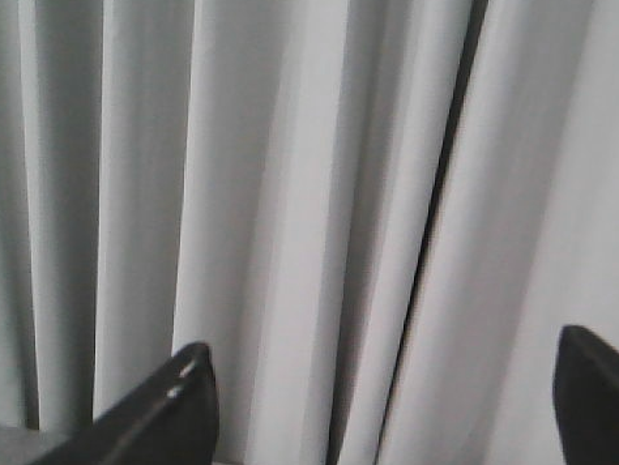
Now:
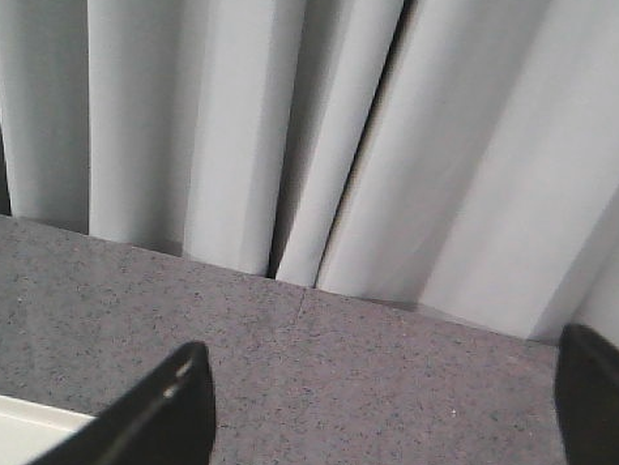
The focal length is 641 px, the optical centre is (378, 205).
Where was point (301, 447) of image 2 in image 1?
out of view
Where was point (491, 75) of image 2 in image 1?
[506, 265]
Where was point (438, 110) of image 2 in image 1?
[465, 297]
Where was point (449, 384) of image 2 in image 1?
out of view
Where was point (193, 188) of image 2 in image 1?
[256, 395]
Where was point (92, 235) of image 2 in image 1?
hidden
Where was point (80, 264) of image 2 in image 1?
out of view
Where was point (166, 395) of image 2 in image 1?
on the gripper
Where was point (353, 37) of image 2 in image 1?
[387, 243]
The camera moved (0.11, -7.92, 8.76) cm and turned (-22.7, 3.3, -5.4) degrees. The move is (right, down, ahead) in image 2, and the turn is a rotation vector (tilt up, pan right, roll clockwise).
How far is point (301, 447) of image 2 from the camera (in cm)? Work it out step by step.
In image 1: out of view, so can't triangulate
Estimated depth ~ 52.8 cm
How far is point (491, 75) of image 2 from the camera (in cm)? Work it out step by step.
In image 1: (506, 265)
Lens distortion: small
With the camera's turn undone = (506, 265) rotated by (22.7, -3.3, 5.4) degrees = (478, 16)
Disparity in y = 16 - 75 = -59 px
Pixels from centre = 16 - 205 = -189 px
Depth = (focal length * move down - pixels from centre * move ahead) / disparity = (641 * (-7.92) - (-189) * 8.76) / (-59) = (-5076.72 - (-1655.64)) / (-59) = -3421.08 / (-59) = 58.0 cm
